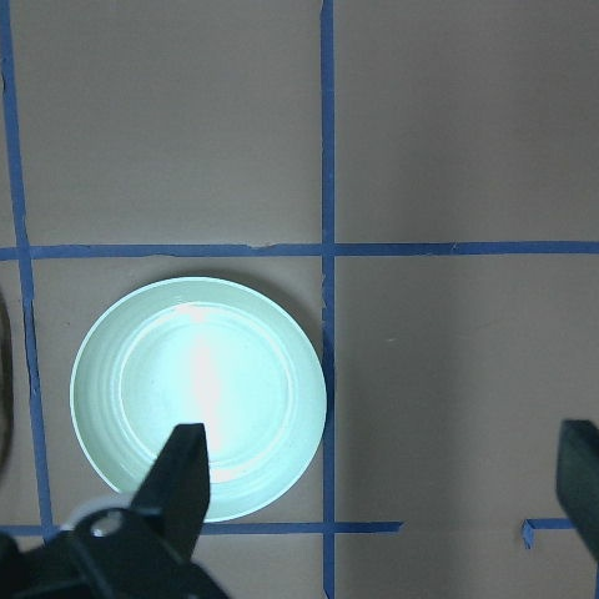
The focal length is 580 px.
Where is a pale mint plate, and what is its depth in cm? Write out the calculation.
Position in the image: (199, 394)
Edges: (76, 354), (321, 435)
Size in the image = √((321 - 76)² + (435 - 354)²) = 258 px
Actual size ≈ 19.8 cm
Distance from the camera = focal length · actual size / size in the image = 580 · 19.8 / 258 = 44.5 cm
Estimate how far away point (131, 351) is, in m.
0.460
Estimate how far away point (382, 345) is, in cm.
47.2
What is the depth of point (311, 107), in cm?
44.3
